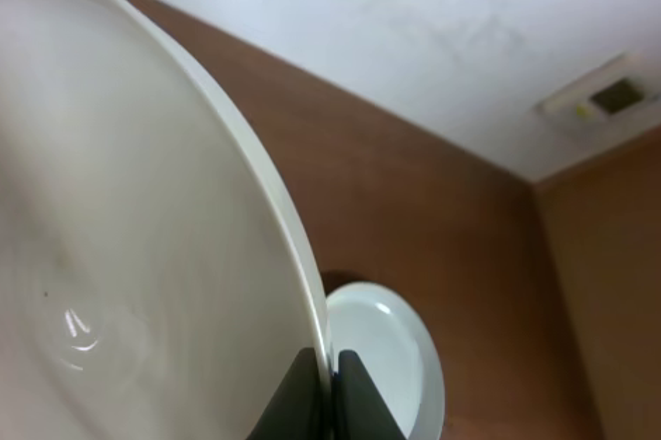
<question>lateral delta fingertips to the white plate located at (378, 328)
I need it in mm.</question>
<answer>For the fingers to line up with the white plate located at (378, 328), the hand should shift 52 millimetres to the right.</answer>
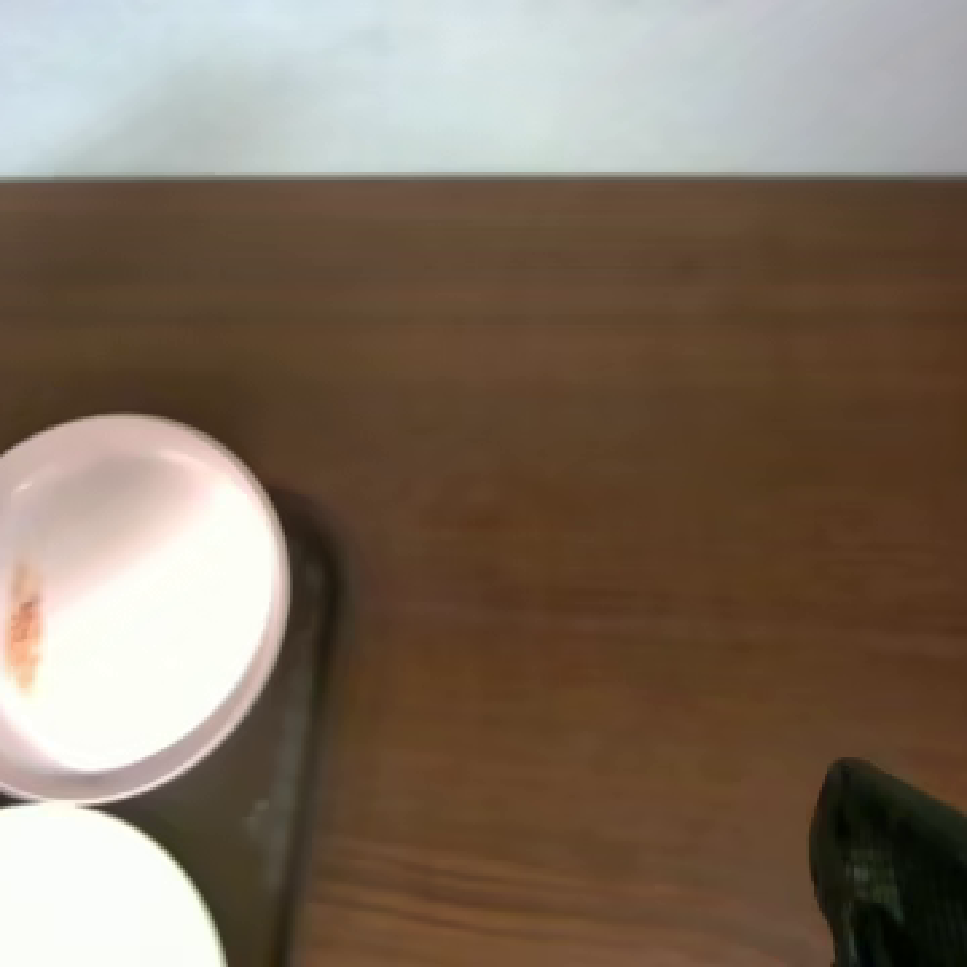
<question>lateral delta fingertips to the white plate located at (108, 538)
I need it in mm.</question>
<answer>For the fingers to line up with the white plate located at (108, 538), the hand should shift 148 millimetres to the left.</answer>
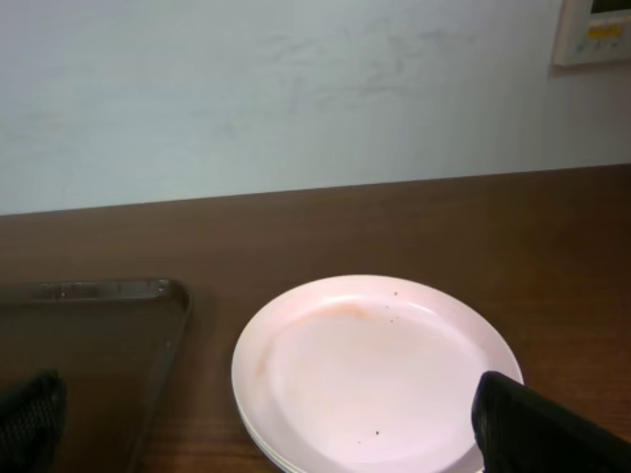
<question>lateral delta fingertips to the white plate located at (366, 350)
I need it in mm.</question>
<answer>For the fingers to line up with the white plate located at (366, 350), the hand should shift 75 millimetres to the right.</answer>
